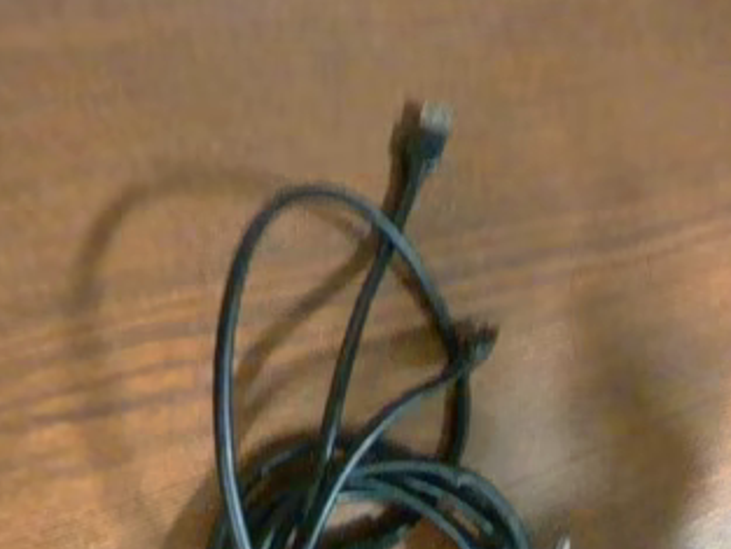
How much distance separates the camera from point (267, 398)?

It's 266 millimetres away.

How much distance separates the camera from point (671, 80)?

It's 418 millimetres away.

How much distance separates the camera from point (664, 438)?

It's 345 millimetres away.

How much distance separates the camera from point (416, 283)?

It's 310 millimetres away.

